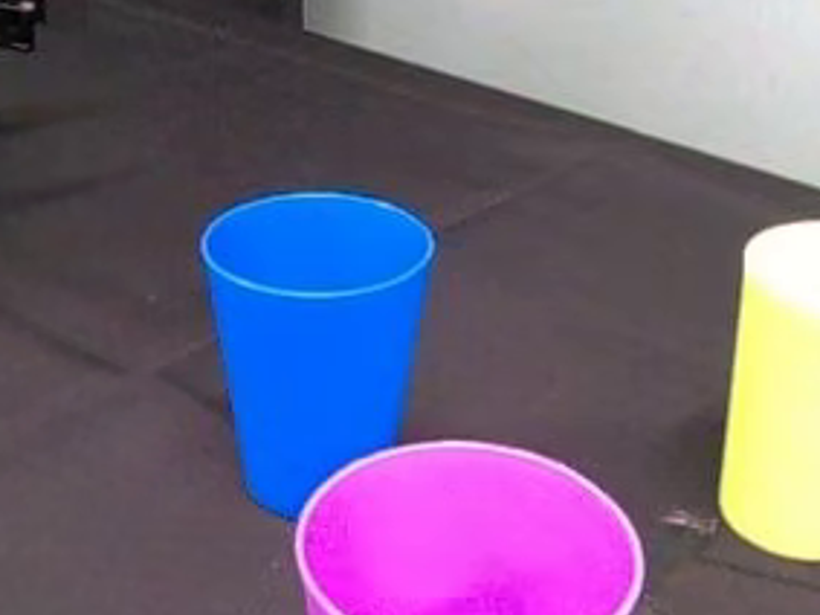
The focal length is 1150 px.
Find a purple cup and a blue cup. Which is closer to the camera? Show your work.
Purple cup: at (473, 575), depth ~ 25.1 cm
Blue cup: at (343, 242), depth ~ 34.2 cm
Comparison: 25.1 < 34.2
Closer to the camera: purple cup
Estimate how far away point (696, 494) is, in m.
0.356
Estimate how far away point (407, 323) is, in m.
0.309
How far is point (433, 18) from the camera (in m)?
1.005
